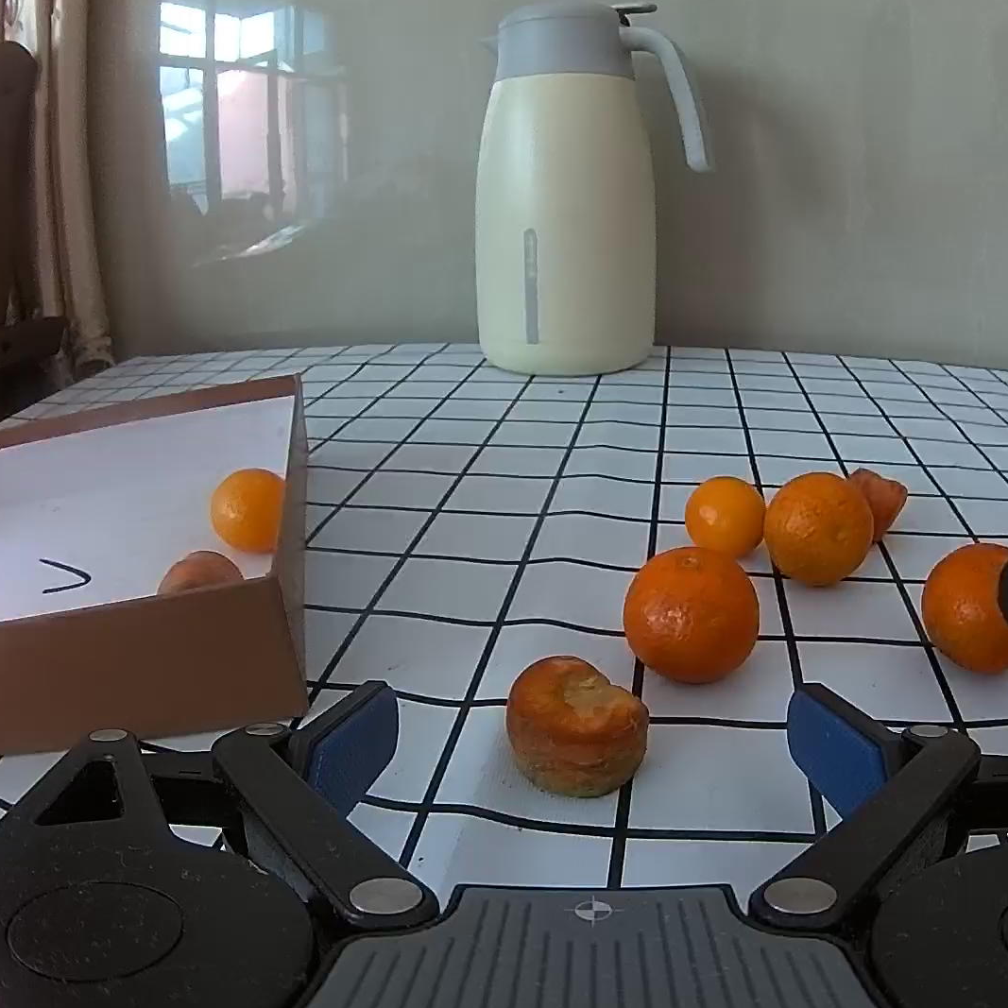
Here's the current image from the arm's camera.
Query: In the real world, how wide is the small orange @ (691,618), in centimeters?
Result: 3.8 centimeters
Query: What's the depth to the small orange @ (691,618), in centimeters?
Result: 18.8 centimeters
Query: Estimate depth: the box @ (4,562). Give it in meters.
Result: 0.247 meters
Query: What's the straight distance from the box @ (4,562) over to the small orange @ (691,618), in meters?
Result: 0.310 meters
